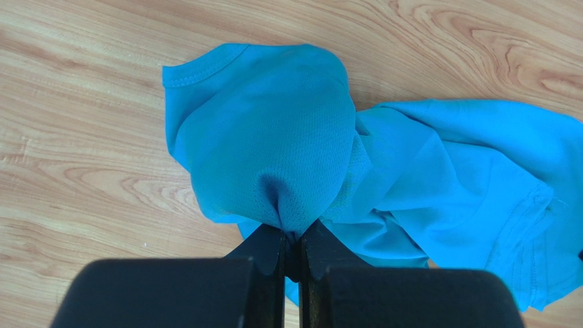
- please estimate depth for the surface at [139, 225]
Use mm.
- Its depth is about 246 mm.
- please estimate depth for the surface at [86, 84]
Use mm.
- Its depth is about 224 mm.
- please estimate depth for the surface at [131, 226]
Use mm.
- Its depth is about 246 mm.
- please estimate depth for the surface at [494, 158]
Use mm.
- Its depth is about 264 mm.
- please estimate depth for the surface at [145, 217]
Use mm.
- Its depth is about 246 mm.
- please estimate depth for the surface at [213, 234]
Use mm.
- Its depth is about 255 mm.
